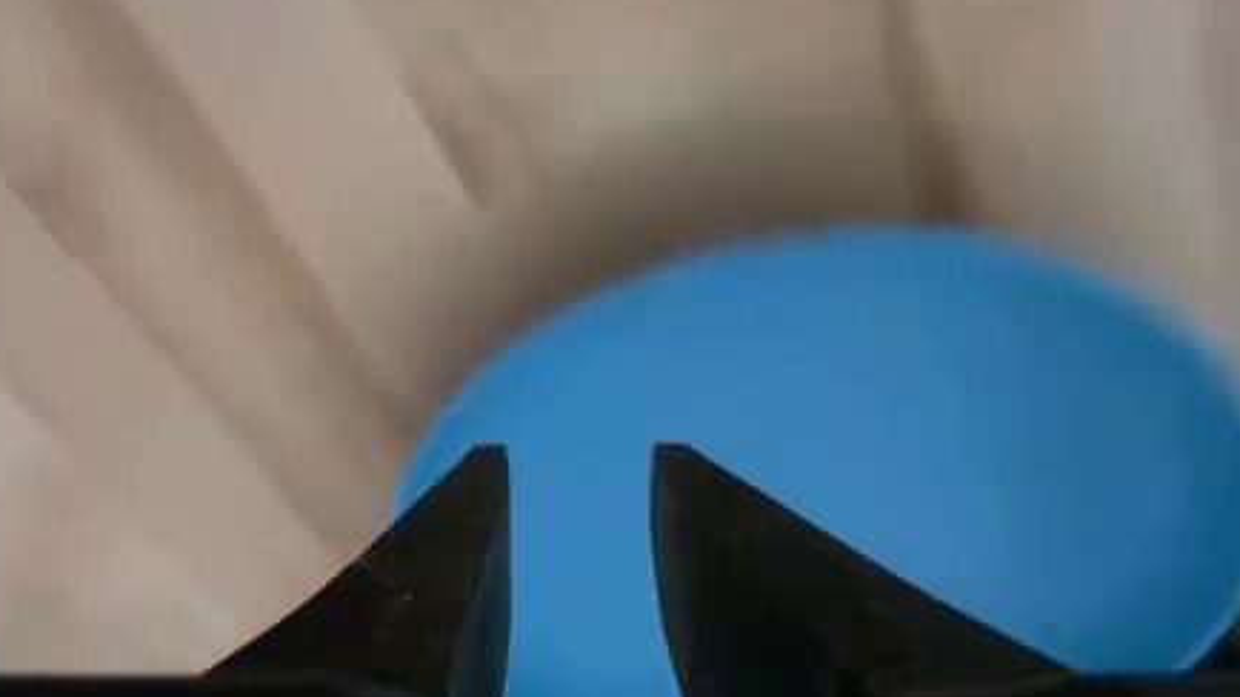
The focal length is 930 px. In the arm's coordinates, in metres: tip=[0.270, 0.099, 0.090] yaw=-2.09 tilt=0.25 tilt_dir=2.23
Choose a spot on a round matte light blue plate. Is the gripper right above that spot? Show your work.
Round matte light blue plate: pixel (981, 415)
Where the gripper would land: (605, 140)
Gap right in the picture ≈ 0.092 m
Gap up in the picture ≈ -0.062 m
Picture right, in the arm's axes = (cos(yaw), sin(yaw)) = (cos(-2.09), sin(-2.09)) = (-0.496, -0.868)
Picture up, in the arm's axes = (-sin(yaw), cos(yaw)) = (0.868, -0.496)
Move = gap right · picture right + gap up · picture up = 0.092 · (-0.496, -0.868) + (-0.062) · (0.868, -0.496) = (-0.099, -0.049) m
New position = tip + move = (0.270, 0.099) + (-0.099, -0.049) = (0.171, 0.050) m
Distance to move = √((-0.099)² + (-0.049)²) = 0.110 m
Lined up (within 0.02 m)? 0.110 ≥ 0.02, so no
